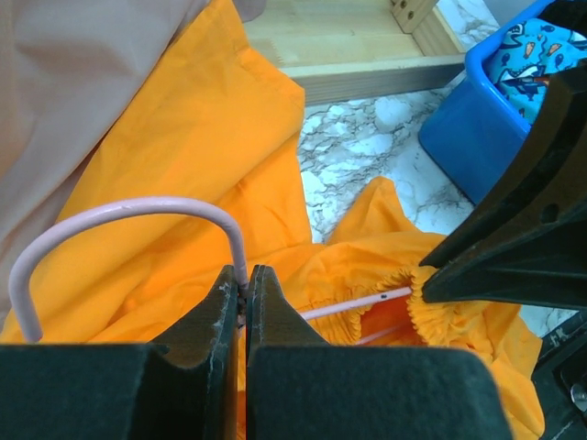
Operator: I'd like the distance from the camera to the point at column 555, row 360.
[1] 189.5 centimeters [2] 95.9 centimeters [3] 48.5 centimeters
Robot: 3
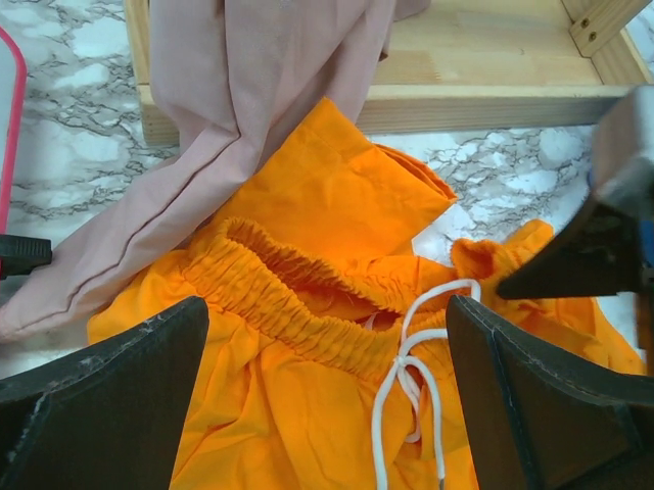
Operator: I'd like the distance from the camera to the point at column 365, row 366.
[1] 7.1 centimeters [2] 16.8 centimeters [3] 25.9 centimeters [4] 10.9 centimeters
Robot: 3
